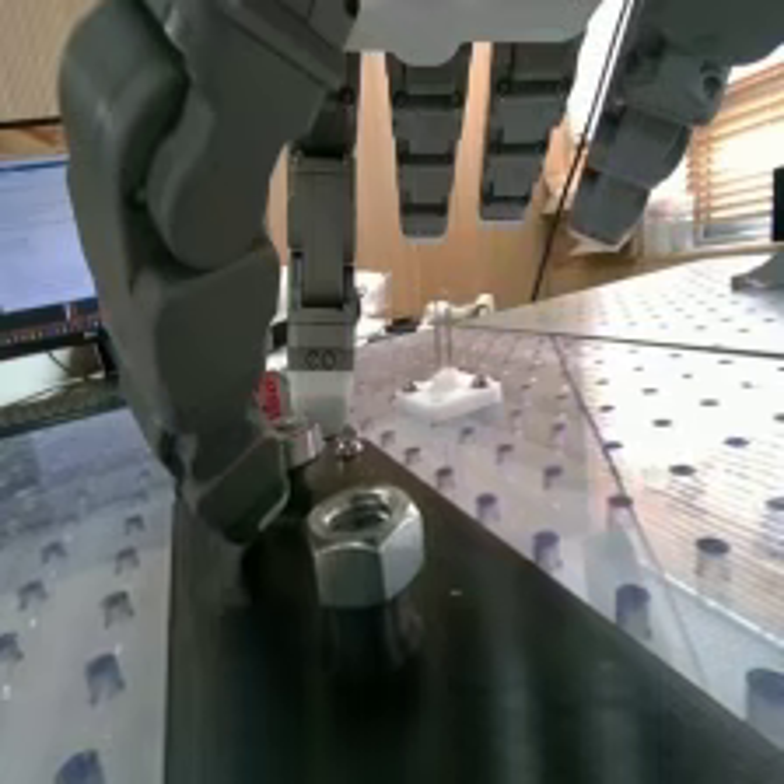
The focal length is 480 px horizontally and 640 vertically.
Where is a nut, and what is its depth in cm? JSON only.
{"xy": [365, 544], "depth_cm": 7.5}
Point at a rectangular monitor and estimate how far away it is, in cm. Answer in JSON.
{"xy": [47, 288], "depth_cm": 90.4}
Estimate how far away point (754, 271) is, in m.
0.385
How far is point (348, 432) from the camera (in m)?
0.188
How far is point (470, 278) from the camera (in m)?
3.022
